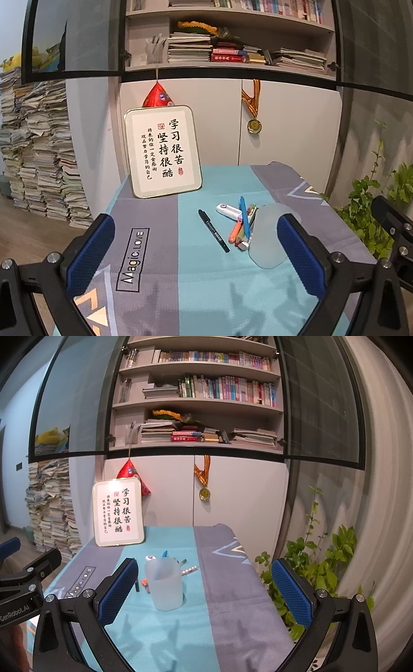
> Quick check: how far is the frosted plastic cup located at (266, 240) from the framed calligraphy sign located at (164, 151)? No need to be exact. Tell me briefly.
Looks like 35cm.
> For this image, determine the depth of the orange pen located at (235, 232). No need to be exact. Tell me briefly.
Close to 37cm.
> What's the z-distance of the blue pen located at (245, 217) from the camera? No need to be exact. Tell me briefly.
That's 39cm.
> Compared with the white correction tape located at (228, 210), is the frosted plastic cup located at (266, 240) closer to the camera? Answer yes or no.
Yes
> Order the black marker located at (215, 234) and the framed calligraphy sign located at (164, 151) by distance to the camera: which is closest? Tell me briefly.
The black marker is in front.
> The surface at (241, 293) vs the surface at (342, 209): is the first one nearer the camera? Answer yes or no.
Yes
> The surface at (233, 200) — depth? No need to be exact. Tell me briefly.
Maybe 50cm.
